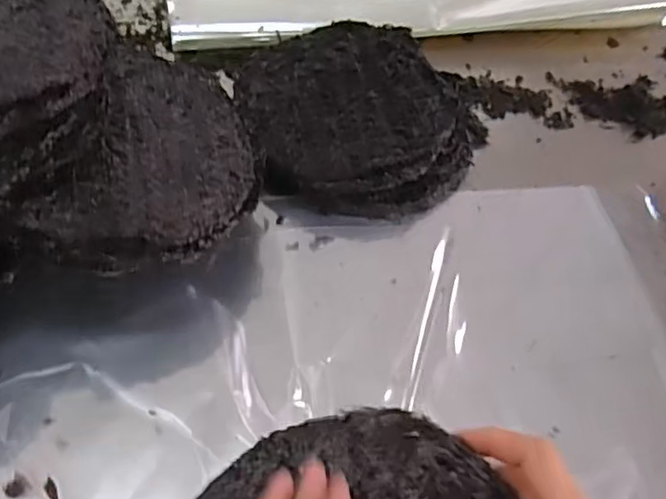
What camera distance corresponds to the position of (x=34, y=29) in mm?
396

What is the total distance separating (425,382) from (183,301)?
0.20m

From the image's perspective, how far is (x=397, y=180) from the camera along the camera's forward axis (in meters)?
0.53

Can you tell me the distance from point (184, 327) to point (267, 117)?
20.1 cm

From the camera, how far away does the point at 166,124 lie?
1.570 feet

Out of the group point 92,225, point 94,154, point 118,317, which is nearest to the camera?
point 92,225

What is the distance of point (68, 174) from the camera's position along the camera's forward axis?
1.380 ft

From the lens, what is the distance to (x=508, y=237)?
55.9cm

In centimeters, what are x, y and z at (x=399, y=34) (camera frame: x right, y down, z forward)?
(6.6, -21.3, 62.3)

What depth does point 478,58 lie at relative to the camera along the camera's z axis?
2.351 ft

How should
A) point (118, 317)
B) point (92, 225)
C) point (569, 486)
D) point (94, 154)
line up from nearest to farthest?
point (569, 486)
point (92, 225)
point (94, 154)
point (118, 317)

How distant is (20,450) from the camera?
40.1 centimetres

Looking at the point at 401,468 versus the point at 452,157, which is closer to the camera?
the point at 401,468

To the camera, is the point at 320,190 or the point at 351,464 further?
the point at 320,190

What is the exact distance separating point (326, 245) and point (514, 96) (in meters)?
0.29

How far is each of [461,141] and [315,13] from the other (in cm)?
22.8

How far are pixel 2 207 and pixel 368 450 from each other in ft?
0.86

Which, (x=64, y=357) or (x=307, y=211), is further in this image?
(x=307, y=211)

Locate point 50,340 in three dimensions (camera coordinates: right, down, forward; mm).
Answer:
(-206, 67, 460)

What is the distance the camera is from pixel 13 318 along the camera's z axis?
46.6 centimetres

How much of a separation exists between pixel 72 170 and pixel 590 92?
539 millimetres

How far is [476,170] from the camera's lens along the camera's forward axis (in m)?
0.60

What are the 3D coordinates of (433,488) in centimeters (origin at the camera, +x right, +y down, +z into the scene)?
(5.0, 12.0, 31.6)
